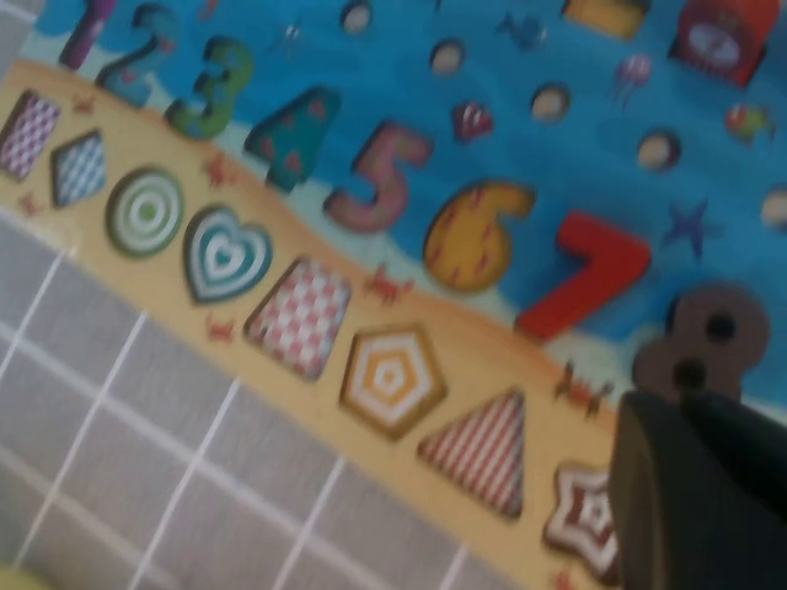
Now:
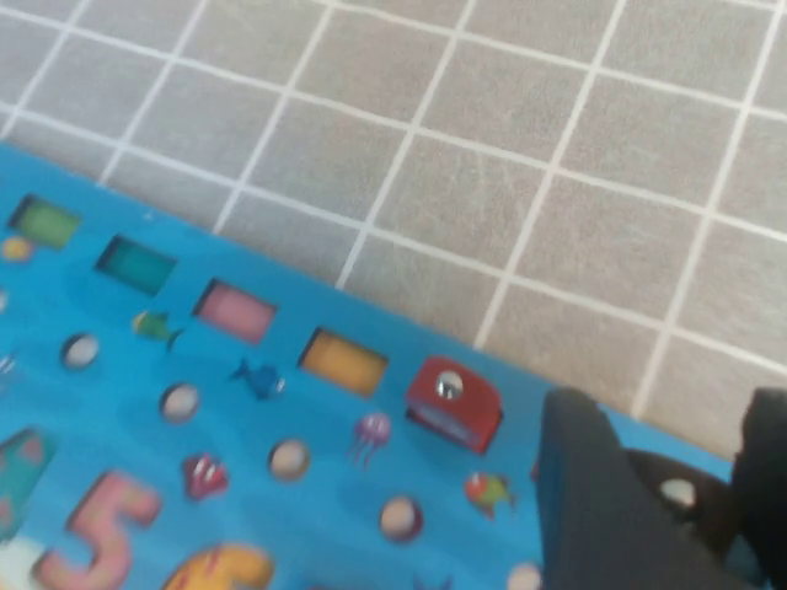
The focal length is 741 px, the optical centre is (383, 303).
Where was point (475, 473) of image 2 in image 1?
[736, 106]
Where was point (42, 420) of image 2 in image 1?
[326, 80]
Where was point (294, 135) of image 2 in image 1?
out of view
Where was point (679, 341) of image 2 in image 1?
out of view
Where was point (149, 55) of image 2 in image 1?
out of view
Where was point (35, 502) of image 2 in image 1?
[325, 147]
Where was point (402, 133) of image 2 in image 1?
out of view
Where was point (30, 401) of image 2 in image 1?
[315, 63]
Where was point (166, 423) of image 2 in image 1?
[435, 76]
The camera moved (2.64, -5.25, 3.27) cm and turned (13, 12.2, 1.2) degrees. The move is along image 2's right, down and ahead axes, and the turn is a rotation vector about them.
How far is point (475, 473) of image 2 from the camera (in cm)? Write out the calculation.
In image 1: (736, 106)
Lens distortion: small
Without the rotation = (736, 106) rotated by (-13, -12.2, -1.2) degrees = (547, 282)
Disparity in y = 282 - 473 = -191 px
Pixels from centre = 282 - 303 = -21 px
Depth = (focal length * move down - pixels from centre * move ahead) / disparity = (741 * (-5.25) - (-21) * 3.27) / (-191) = (-3890.25 - (-68.67)) / (-191) = -3821.58 / (-191) = 20.0 cm
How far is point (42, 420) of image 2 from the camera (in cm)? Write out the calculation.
In image 1: (326, 80)
Lens distortion: small
Without the rotation = (326, 80) rotated by (-13, -12.2, -1.2) degrees = (164, 253)
Disparity in y = 253 - 420 = -167 px
Pixels from centre = 253 - 303 = -50 px
Depth = (focal length * move down - pixels from centre * move ahead) / disparity = (741 * (-5.25) - (-50) * 3.27) / (-167) = (-3890.25 - (-163.5)) / (-167) = -3726.75 / (-167) = 22.3 cm
